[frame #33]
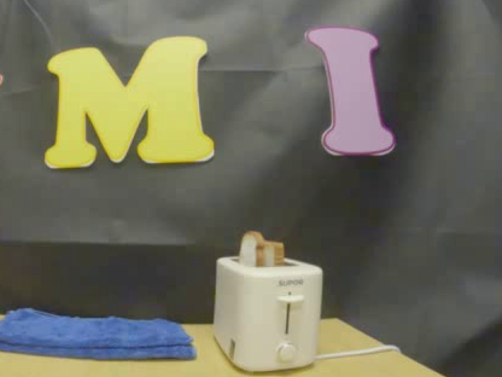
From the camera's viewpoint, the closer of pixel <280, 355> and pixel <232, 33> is pixel <280, 355>.
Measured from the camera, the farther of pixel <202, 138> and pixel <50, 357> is pixel <202, 138>.
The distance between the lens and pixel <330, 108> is 74 centimetres.
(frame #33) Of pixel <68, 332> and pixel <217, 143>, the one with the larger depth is pixel <217, 143>.
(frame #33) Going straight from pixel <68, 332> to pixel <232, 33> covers 75 centimetres.
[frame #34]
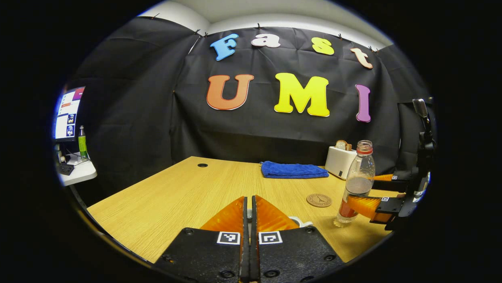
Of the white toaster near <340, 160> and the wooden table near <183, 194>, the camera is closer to the wooden table.
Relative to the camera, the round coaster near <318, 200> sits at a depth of 33 centimetres.
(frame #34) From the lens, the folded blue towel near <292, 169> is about 58 centimetres away.
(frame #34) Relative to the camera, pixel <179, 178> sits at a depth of 43 centimetres.
